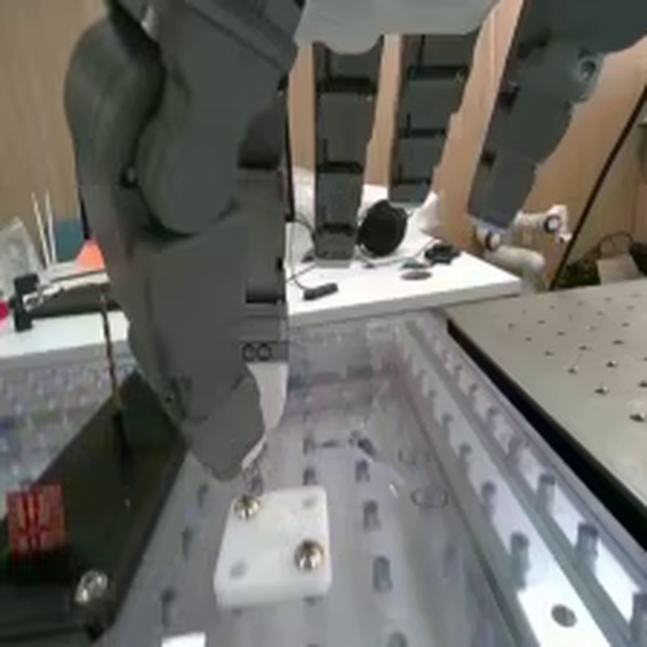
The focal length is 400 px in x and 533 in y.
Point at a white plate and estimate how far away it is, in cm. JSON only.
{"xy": [261, 576], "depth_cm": 19.0}
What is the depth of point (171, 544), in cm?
21.8
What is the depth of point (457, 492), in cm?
22.8
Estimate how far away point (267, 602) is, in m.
0.180
